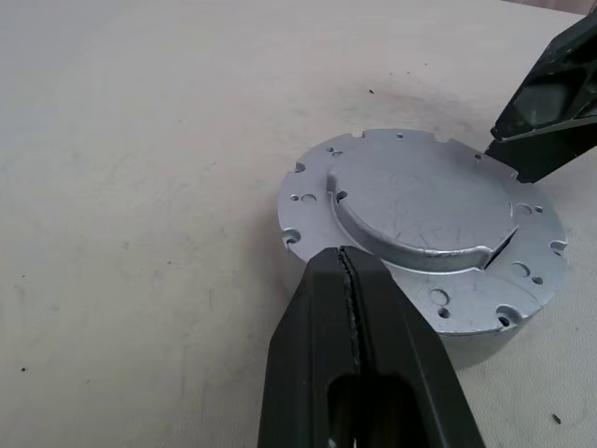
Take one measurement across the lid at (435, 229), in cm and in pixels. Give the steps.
Real size: about 9.2 cm
Edge pixels: (300, 157), (555, 293)
Apparent size = sqrt((555 - 300)^2 + (293 - 157)^2) = 289 px
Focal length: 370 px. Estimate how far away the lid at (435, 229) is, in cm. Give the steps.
Distance = focal length * real size / apparent size = 370 * 9.2 / 289 = 11.8 cm
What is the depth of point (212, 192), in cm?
17.2
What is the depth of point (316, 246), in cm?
11.1
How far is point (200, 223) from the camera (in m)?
0.159
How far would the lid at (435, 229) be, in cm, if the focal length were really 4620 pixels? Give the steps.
Distance = focal length * real size / apparent size = 4620 * 9.2 / 289 = 147.1 cm
